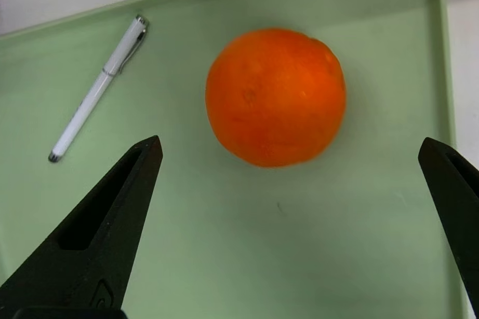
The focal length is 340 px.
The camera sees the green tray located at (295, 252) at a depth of 23.6 cm.
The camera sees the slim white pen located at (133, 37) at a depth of 23.4 cm.
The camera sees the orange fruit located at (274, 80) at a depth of 14.9 cm.
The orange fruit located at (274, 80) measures 6.8 cm across.
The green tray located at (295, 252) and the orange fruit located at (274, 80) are 13.4 cm apart.
